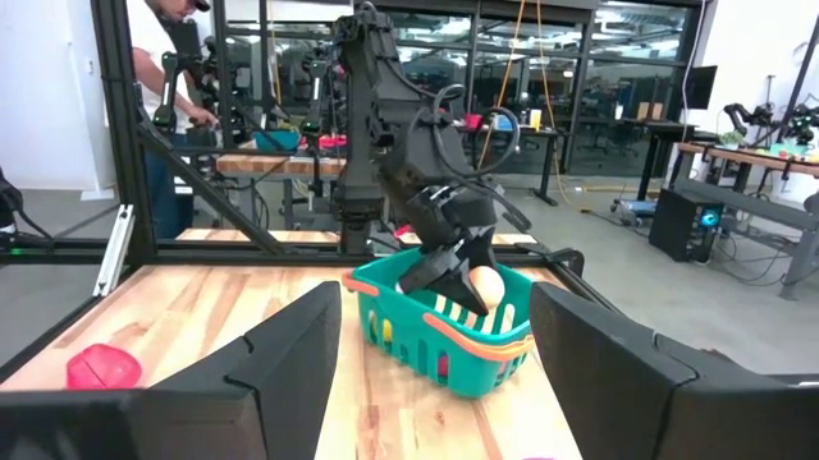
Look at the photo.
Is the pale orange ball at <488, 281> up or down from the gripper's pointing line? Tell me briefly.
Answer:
It's down.
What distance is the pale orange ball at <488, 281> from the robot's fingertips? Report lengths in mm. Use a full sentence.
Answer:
The Euclidean distance from the gripper fingertips to the pale orange ball at <488, 281> is 387 mm.
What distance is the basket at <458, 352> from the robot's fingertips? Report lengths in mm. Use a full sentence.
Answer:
The Euclidean distance from the gripper fingertips to the basket at <458, 352> is 331 mm.
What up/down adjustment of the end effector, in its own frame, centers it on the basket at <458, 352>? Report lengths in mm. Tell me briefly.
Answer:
The gripper should go 209 mm down.
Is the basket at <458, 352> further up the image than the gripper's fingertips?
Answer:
No.
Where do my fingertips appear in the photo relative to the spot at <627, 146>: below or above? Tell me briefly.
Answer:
In the photo, the fingertips are below the spot at <627, 146>.
